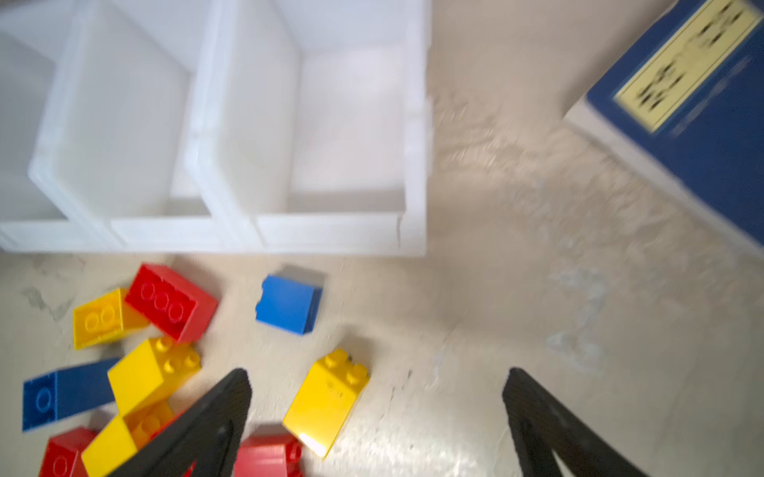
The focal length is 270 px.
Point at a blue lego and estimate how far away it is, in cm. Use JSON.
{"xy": [65, 393], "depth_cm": 18.9}
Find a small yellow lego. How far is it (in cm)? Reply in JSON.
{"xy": [155, 370], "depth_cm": 18.4}
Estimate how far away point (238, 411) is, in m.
0.088
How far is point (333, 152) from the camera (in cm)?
21.4
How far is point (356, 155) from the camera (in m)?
0.210
